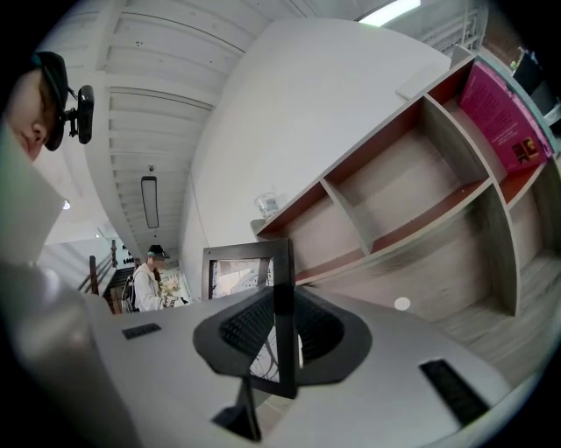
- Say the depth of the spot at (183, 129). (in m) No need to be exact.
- The estimated depth of the spot at (183, 129) from the camera is 1.19 meters.
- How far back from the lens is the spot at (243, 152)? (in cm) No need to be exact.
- The spot at (243, 152) sits 74 centimeters from the camera.
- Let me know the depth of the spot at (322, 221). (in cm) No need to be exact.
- The distance between the lens and the spot at (322, 221) is 46 centimeters.
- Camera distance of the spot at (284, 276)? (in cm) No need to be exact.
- In this image, the depth of the spot at (284, 276) is roughly 11 centimeters.
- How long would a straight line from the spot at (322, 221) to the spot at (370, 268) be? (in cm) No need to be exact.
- Going straight from the spot at (322, 221) to the spot at (370, 268) covers 22 centimeters.
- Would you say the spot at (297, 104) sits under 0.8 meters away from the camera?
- yes
